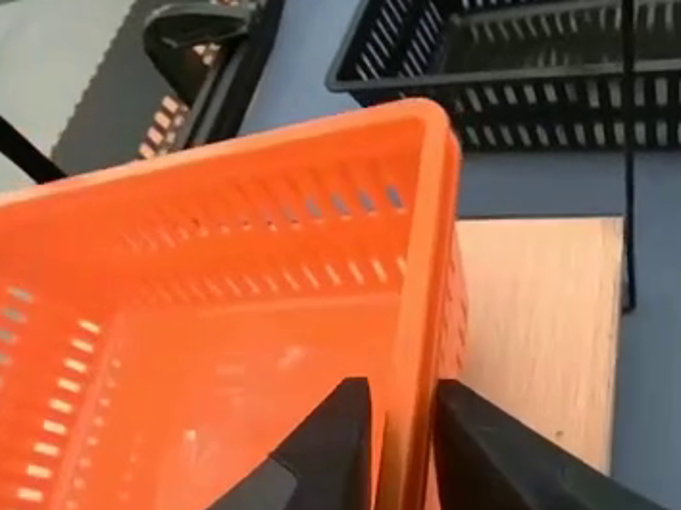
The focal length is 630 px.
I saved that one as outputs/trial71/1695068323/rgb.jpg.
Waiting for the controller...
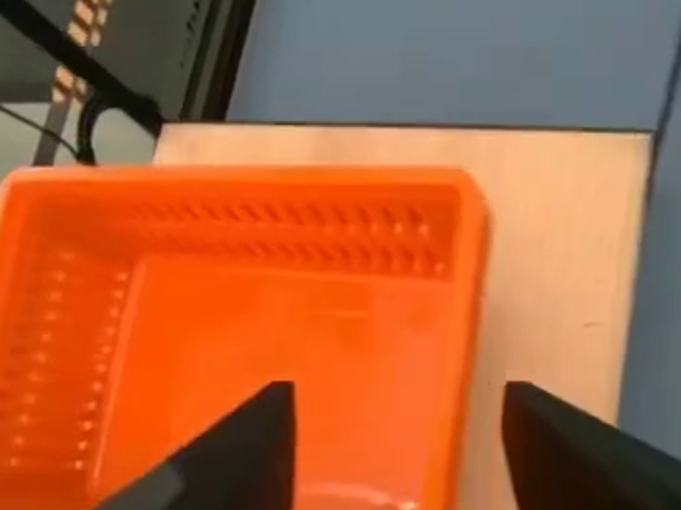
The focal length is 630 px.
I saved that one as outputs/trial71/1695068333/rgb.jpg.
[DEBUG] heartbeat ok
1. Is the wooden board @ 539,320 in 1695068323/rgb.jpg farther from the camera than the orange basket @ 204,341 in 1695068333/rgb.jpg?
No
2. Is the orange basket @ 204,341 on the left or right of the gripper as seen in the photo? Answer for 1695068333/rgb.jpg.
Left
